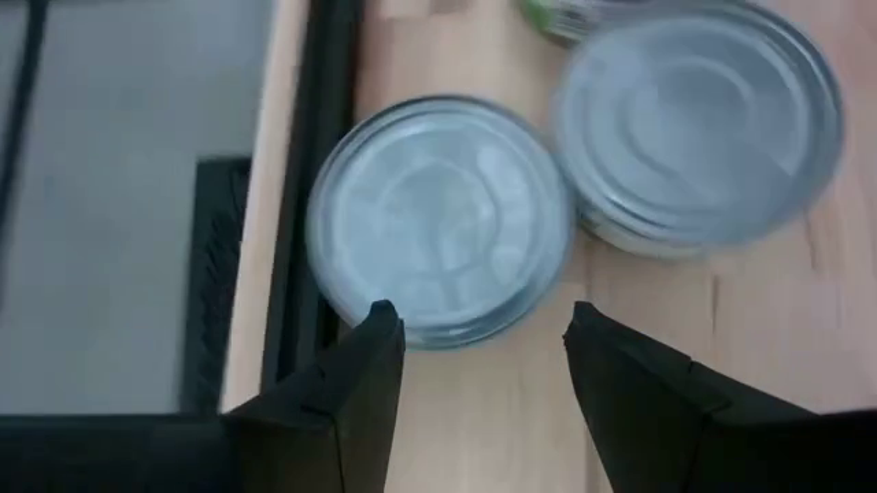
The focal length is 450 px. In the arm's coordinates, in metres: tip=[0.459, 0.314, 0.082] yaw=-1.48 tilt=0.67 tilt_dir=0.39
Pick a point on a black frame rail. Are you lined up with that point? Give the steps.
Black frame rail: pixel (291, 233)
Where the gripper would land if lowered vertically: (499, 340)
Offset right in the image ≈ -0.078 m
Offset up in the image ≈ 0.042 m
Image right, in the arm's axes = (cos(yaw), sin(yaw)) = (cos(-1.48), sin(-1.48)) = (0.091, -0.996)
Image up, in the arm's axes = (-sin(yaw), cos(yaw)) = (0.996, 0.091)
Move = offset right × image right + offset up × image up = -0.078 × (0.091, -0.996) + 0.042 × (0.996, 0.091) = (0.035, 0.082) m
Goal = tip + move = (0.459, 0.314) + (0.035, 0.082) = (0.494, 0.396) m
Length of the move = √(0.035² + 0.082²) = 0.089 m
Lined up (within 0.02 m)? 0.089 ≥ 0.02, so no
